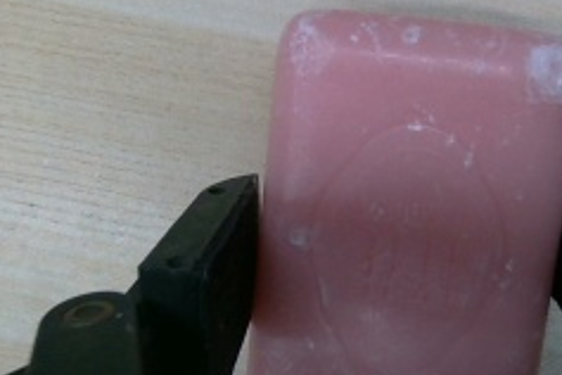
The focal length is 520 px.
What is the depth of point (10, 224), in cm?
12.6
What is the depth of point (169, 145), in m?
0.12
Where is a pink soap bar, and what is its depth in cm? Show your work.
Pixel: (428, 105)
Opposite edges: (263, 211), (555, 252)
Apparent span = √((555 - 263)² + (252 - 211)²) = 295 px
True span ≈ 4.6 cm
Depth = focal length × true span / apparent span = 520 × 4.6 / 295 = 8.1 cm
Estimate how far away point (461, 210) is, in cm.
7.9
